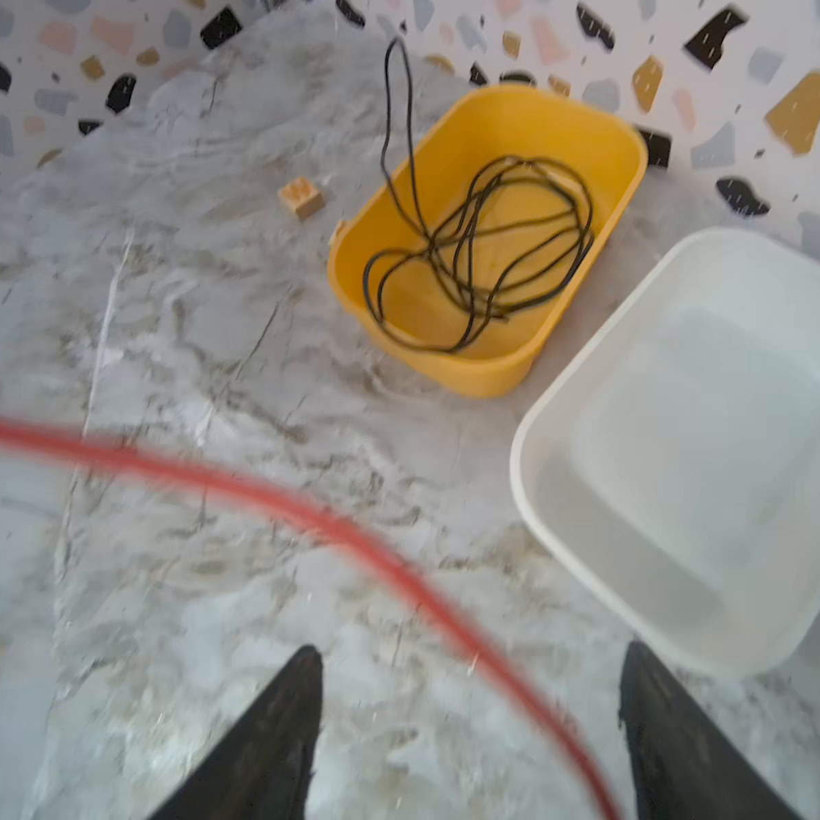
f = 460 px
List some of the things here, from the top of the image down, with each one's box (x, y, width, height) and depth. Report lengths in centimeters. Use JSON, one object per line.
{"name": "black cable", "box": [363, 38, 231, 316], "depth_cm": 39.6}
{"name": "yellow plastic bin", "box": [329, 85, 318, 312], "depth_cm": 40.0}
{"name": "small wooden cube", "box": [279, 176, 46, 43], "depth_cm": 41.7}

